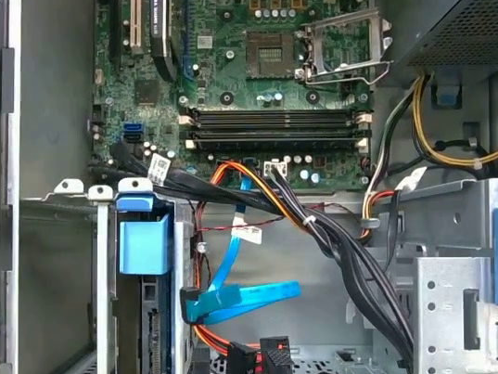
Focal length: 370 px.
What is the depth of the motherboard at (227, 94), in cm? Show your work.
Physical size: about 24.4 cm
Endpoints: (94, 94), (371, 94)
Apparent size = 371 - 94 = 277 px
Distance = focal length * physical size / apparent size = 370 * 24.4 / 277 = 32.6 cm
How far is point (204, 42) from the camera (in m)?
0.33
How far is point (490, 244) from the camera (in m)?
0.17
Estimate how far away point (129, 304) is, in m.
0.19
